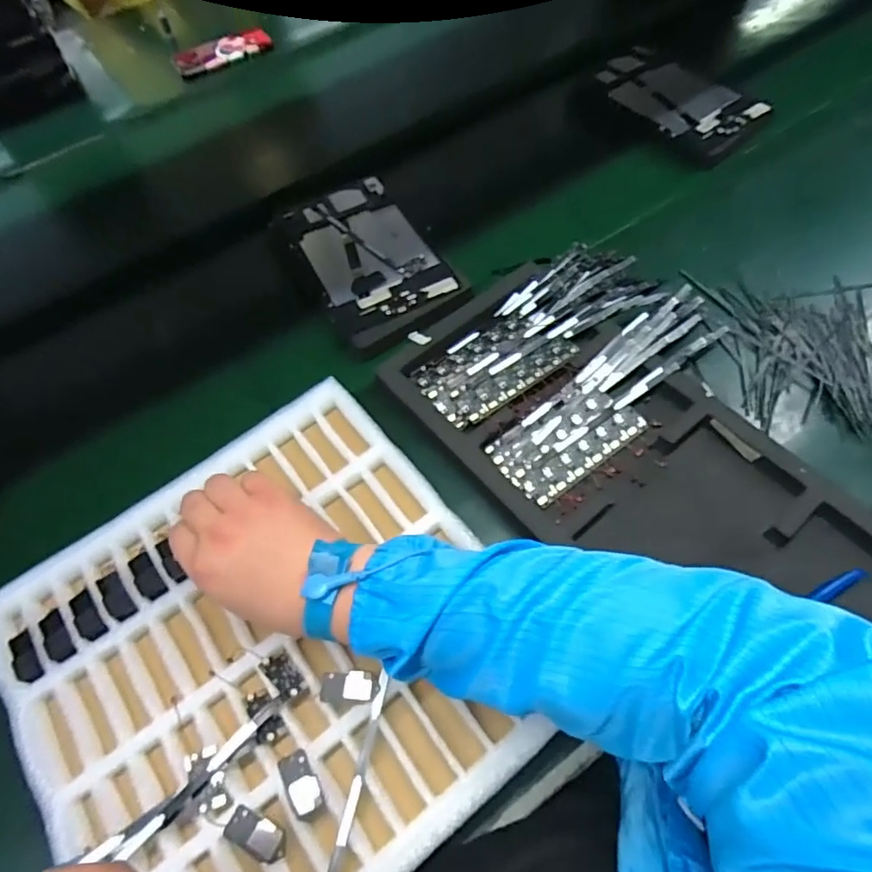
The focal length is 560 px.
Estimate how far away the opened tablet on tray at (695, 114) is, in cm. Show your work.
Opposite edges: (597, 72), (746, 138)
Actual span ≈ 22.7 cm
Apparent span = √((746 - 597)² + (138 - 72)²) = 163 px
Distance = focal length × actual span / apparent span = 560 × 22.7 / 163 = 78.0 cm
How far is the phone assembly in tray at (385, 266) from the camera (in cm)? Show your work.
Opposite edges: (319, 196), (415, 330)
Actual span ≈ 19.6 cm
Apparent span = √((415 - 319)² + (330 - 196)²) = 165 px
Distance = focal length × actual span / apparent span = 560 × 19.6 / 165 = 66.5 cm
